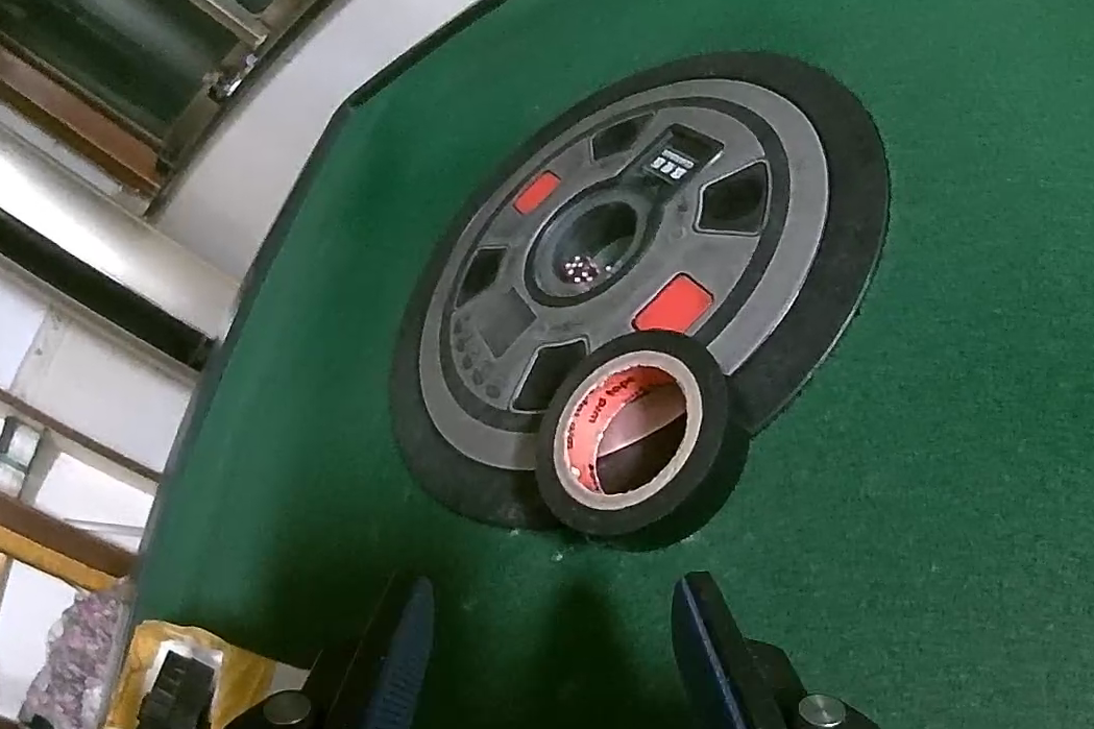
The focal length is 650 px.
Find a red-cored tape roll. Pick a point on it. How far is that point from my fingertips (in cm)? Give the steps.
Where the fingertips would meet: pixel (554, 618), depth ~ 12.9 cm
Red-cored tape roll: pixel (623, 402), depth ~ 19.0 cm
Ahead = object depth - fingertip depth = 19.0 - 12.9 = 6.1 cm
Right of the fingertips ~ 2.1 cm
Down from the fingertips ~ -4.8 cm
Distance = sqrt(ahead**2 + right**2 + down**2) = sqrt(6.1**2 + 2.1**2 + (-4.8)**2) = 8.0 cm
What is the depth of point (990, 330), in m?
0.13
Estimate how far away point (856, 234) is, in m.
0.17
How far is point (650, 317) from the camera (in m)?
0.21
